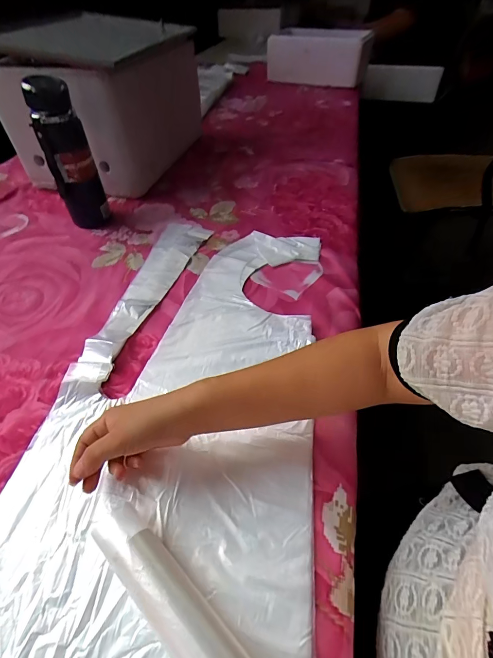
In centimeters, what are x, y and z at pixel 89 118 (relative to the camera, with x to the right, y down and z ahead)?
(-28.1, -37.6, 61.2)

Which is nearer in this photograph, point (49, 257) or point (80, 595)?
point (80, 595)

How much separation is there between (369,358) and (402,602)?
0.713 ft

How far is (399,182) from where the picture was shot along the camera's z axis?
111.5 centimetres

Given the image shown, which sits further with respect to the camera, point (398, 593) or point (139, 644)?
point (398, 593)

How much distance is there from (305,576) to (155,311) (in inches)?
15.24

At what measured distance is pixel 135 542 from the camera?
290 mm

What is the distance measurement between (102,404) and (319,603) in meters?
0.301

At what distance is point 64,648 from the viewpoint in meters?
0.270

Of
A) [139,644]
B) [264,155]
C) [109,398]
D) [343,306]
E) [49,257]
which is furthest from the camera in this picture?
[264,155]

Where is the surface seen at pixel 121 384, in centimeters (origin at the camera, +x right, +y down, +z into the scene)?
(-16.1, 7.1, 44.0)

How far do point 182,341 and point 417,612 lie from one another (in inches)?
14.76

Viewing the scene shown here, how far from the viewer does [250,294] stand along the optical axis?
21.50 inches

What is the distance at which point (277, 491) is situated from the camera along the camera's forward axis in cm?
35.0

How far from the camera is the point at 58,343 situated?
0.482 meters

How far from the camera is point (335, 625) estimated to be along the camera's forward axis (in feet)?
0.929

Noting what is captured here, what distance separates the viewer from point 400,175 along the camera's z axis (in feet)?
3.645

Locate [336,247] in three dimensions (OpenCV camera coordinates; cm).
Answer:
(16.6, -14.9, 63.2)

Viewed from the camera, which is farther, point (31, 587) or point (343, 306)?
point (343, 306)

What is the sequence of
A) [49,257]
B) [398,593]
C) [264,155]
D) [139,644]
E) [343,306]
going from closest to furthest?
1. [139,644]
2. [398,593]
3. [343,306]
4. [49,257]
5. [264,155]

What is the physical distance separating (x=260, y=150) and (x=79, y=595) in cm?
90.6

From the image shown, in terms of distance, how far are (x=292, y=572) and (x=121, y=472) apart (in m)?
0.183

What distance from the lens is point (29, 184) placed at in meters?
0.800
